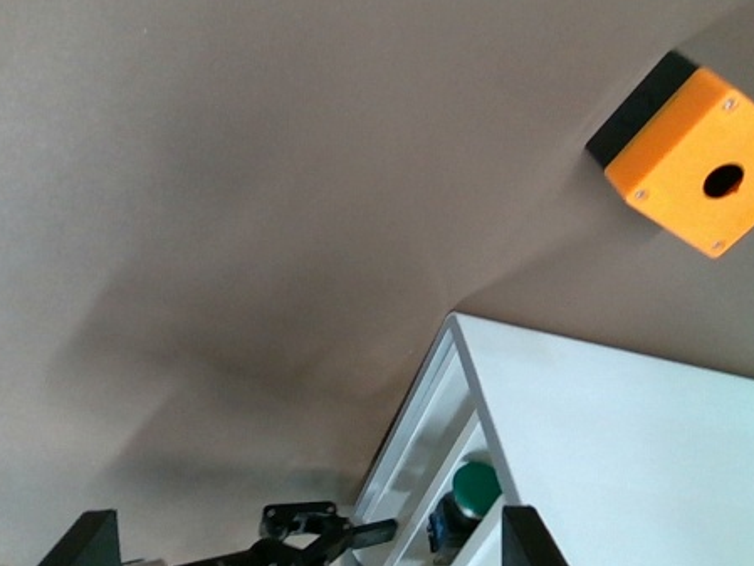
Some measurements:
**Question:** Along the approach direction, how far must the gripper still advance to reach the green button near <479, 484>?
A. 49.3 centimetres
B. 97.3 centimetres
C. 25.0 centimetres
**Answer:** C

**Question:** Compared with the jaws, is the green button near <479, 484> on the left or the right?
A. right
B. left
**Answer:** A

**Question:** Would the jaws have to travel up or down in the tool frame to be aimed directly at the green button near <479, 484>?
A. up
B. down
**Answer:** B

